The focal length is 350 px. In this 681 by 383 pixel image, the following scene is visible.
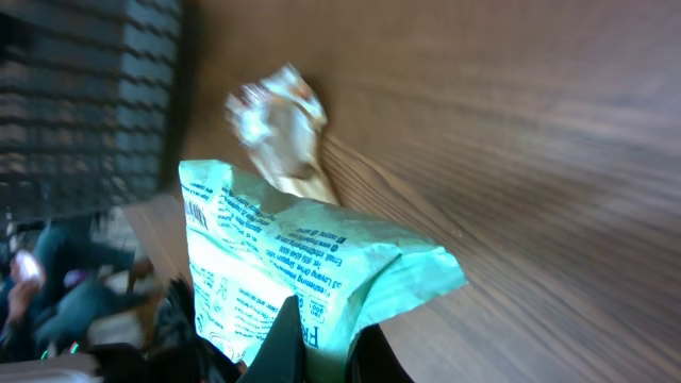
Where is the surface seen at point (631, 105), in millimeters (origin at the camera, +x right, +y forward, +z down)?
(177, 206, -51)

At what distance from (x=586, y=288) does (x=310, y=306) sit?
0.745ft

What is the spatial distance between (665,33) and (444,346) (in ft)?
0.84

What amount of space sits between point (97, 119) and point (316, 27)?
0.33 metres

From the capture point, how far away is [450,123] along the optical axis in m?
0.28

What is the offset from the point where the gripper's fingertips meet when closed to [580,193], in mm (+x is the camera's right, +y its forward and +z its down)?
(158, 128, -33)

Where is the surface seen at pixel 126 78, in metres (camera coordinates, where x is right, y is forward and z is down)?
(-0.294, 0.476, -0.156)

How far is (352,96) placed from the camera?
0.34 metres

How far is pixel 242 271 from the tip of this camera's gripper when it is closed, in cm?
3.2

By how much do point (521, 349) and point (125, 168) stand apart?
557 millimetres

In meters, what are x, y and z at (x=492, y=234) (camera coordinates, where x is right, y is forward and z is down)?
(0.117, 0.260, 0.034)

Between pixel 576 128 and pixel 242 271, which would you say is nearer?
pixel 242 271

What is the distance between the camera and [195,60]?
0.55 meters

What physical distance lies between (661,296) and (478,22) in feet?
0.71

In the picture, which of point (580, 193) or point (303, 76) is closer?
point (580, 193)

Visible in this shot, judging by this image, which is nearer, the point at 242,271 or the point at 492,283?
the point at 242,271

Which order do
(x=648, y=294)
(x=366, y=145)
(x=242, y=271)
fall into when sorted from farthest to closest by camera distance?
(x=366, y=145)
(x=648, y=294)
(x=242, y=271)

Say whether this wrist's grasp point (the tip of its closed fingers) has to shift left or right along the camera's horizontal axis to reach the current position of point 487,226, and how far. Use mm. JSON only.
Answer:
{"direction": "right", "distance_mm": 115}

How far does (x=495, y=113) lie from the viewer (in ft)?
0.84

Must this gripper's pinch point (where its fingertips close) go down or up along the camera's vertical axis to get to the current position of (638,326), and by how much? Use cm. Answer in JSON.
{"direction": "down", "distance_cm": 4.7}

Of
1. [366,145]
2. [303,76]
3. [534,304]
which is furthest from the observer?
[303,76]

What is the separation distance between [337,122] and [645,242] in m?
0.26

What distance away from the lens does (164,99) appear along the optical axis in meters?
0.53

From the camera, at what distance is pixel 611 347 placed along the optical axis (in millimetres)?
214

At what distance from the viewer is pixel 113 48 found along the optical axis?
45.0cm

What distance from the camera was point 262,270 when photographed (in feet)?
0.32

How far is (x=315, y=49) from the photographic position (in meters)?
0.38
